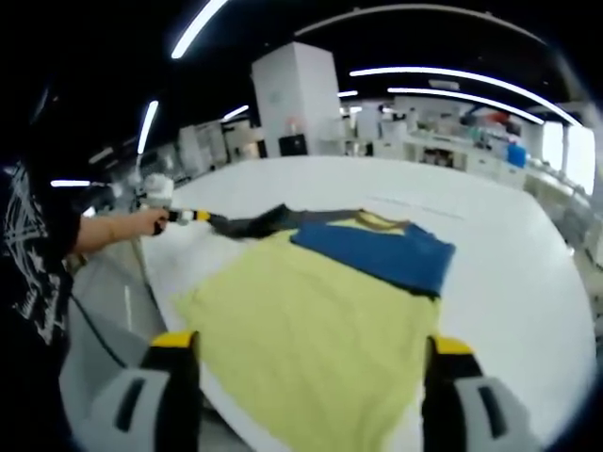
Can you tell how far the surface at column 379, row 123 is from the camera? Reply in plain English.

I'd say 204cm.

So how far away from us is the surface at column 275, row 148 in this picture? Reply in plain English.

Approximately 297cm.

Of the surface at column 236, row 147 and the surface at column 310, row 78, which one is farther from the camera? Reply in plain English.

That's the surface at column 236, row 147.

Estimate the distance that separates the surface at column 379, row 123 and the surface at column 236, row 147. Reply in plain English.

Just about 467cm.

